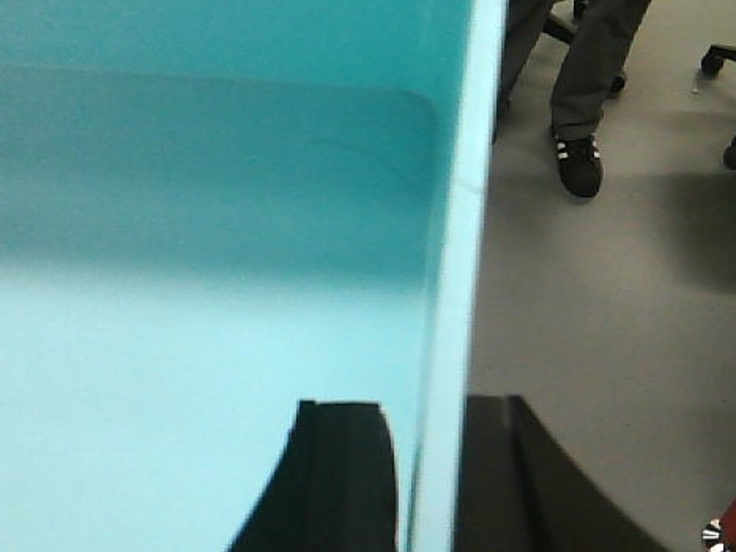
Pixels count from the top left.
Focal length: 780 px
[request] Which has more distance from the camera: the blue bin at <169, 204> or point <489, 508>?
[reply] the blue bin at <169, 204>
[request] Point <218, 13> is how far from the blue bin at <169, 204>?
[reply] around 6.8 cm
[request] How far from the camera would you say point <382, 522> is?
[reply] around 8.7 cm
[request] Based on this photo, what's the distance between point <601, 368> and point <382, 522>?
[reply] around 143.9 cm
